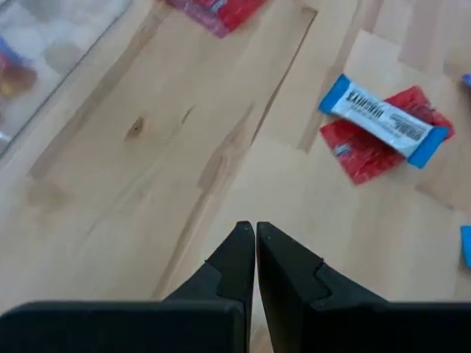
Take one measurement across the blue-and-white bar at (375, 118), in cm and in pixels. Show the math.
Actual size ~ 9.3 cm
Endpoints: (326, 93), (436, 150)
Size in pixels = sqrt((436 - 326)**2 + (150 - 93)**2) = 124 px
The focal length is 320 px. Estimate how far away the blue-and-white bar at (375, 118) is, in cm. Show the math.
Distance = focal length * actual size / size in pixels = 320 * 9.3 / 124 = 24.0 cm
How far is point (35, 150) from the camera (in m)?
0.23
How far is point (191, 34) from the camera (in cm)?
28.2
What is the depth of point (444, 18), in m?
0.33
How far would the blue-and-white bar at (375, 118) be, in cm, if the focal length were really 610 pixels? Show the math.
Distance = focal length * actual size / size in pixels = 610 * 9.3 / 124 = 45.8 cm
